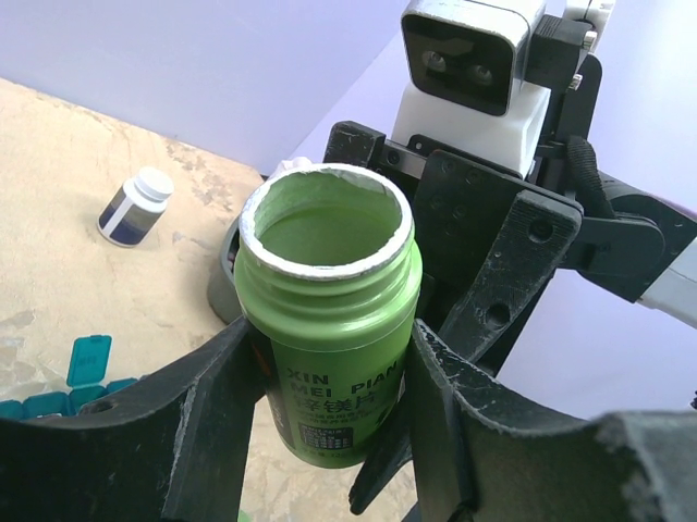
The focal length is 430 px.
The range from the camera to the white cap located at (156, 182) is 462 mm.
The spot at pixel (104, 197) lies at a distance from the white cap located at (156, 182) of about 107 mm.
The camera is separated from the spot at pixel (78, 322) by 382 mm.
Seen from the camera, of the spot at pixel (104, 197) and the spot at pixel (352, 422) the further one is the spot at pixel (104, 197).
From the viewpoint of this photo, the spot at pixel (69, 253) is 424 mm away.
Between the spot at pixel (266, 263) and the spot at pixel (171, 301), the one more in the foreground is the spot at pixel (266, 263).
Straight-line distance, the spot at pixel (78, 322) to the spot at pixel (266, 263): 377 mm.
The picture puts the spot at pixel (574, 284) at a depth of 682 mm.
